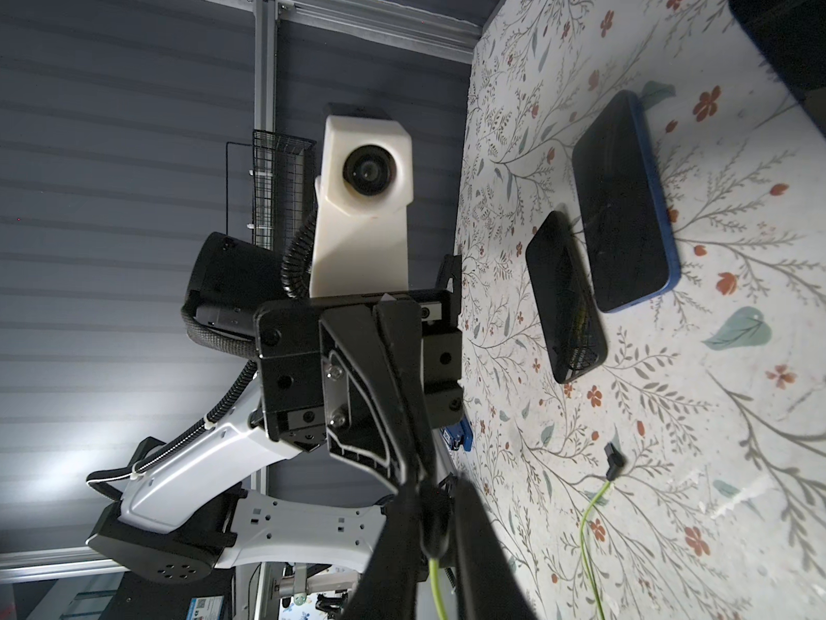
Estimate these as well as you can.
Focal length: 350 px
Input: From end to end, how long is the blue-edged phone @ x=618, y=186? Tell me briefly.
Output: Roughly 146 mm.
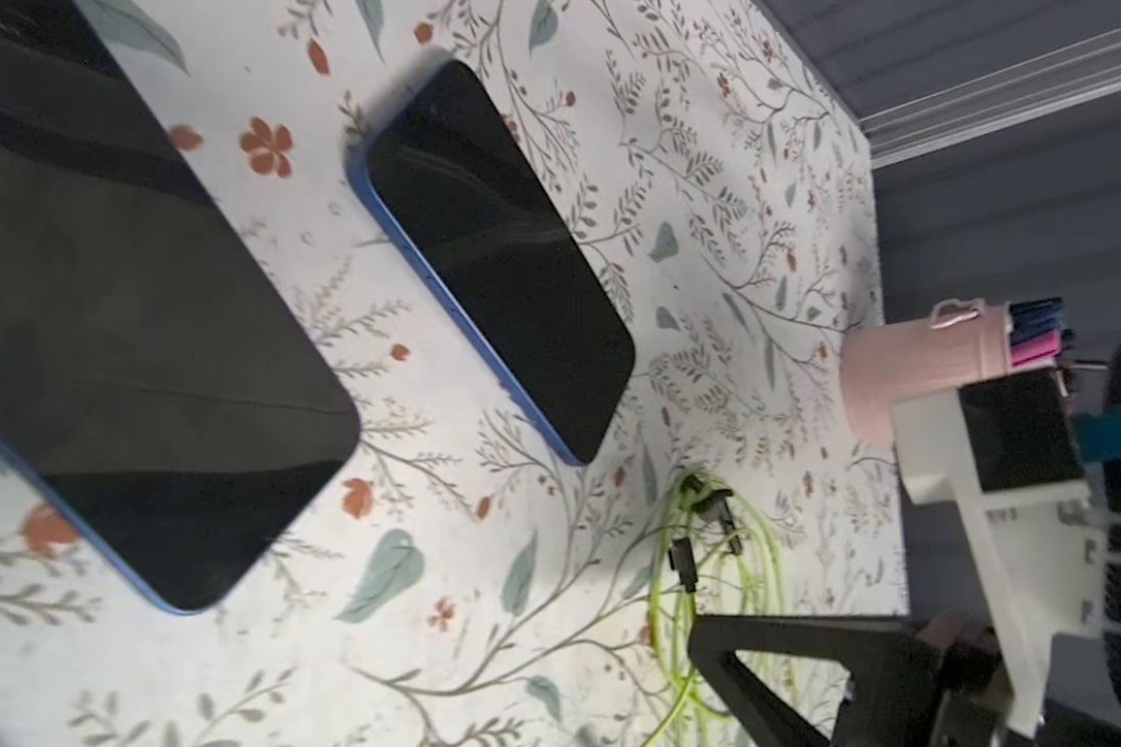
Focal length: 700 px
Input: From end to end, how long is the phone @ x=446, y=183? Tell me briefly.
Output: Roughly 144 mm.
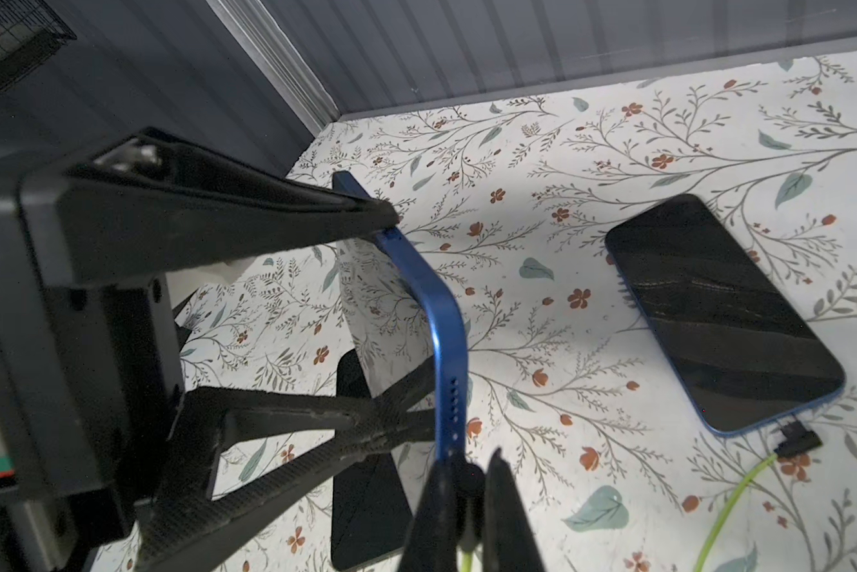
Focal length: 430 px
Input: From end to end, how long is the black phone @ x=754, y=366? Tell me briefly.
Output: Roughly 147 mm.
